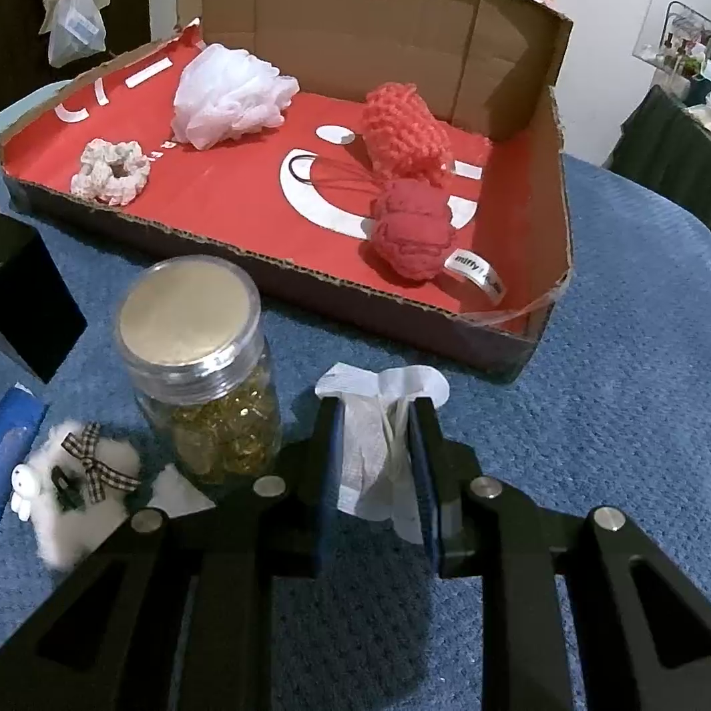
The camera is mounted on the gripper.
(1) Could a parallel gripper set to 7 cm close around the dark red plush seen at (412, 236)? Yes or no?
Solution: yes
(2) What's the distance from my viewpoint to the blue textured cloth? No need to be exact.
Solution: 18 cm
(3) In terms of distance to the camera, which is greater: the jar or the dark red plush seen at (412, 236)?
Solution: the dark red plush
